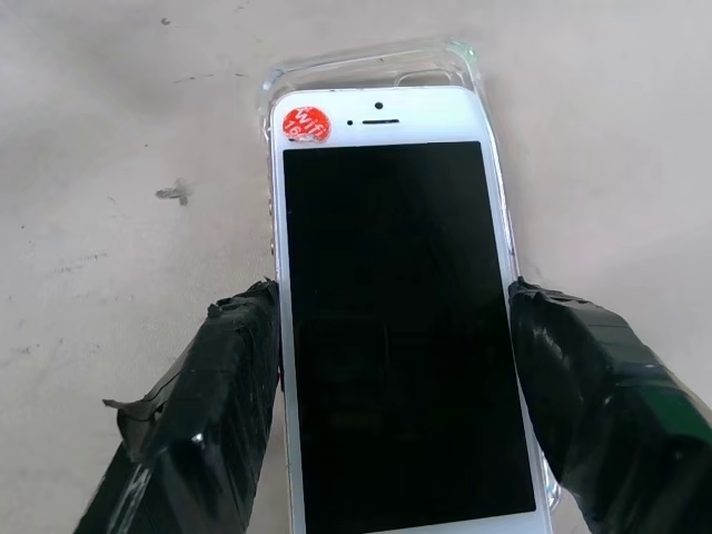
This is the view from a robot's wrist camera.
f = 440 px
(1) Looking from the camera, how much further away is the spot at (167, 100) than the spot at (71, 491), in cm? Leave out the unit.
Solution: 2.2
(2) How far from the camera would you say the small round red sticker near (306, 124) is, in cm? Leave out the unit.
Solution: 10.7
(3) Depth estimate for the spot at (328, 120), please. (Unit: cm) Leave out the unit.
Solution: 10.8
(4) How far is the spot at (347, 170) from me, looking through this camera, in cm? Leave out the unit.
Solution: 10.5
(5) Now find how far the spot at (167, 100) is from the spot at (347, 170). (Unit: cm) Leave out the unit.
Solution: 5.5
